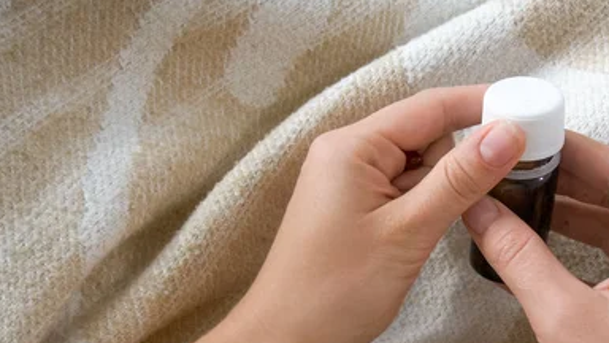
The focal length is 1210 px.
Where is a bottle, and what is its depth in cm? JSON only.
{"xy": [536, 158], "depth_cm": 43.3}
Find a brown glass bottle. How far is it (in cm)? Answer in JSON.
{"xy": [524, 202], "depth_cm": 46.5}
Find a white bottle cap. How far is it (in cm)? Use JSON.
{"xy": [528, 113], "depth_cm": 42.0}
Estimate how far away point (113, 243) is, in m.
0.492
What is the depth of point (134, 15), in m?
0.496
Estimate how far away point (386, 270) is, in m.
0.461
